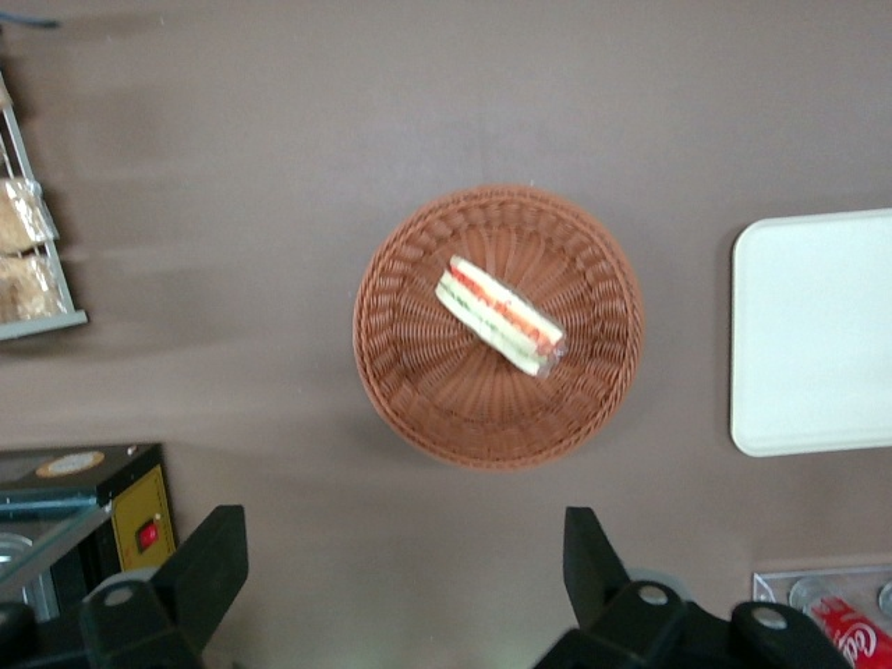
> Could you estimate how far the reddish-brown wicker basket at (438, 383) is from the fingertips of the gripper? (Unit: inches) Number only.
17.2
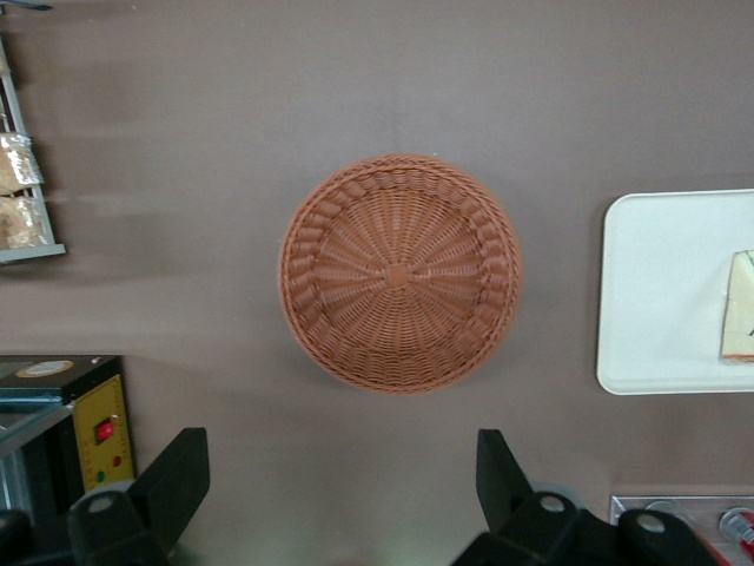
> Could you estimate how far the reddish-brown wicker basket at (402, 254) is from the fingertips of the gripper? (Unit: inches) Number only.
17.0
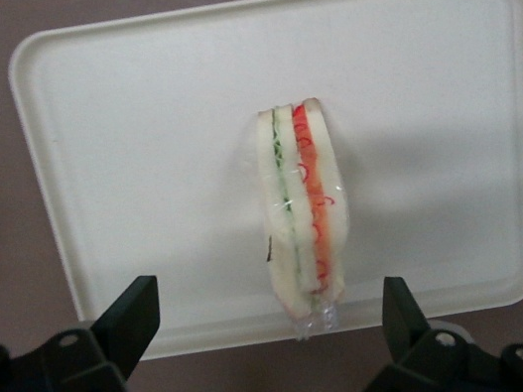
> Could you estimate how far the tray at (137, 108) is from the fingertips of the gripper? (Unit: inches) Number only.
7.5
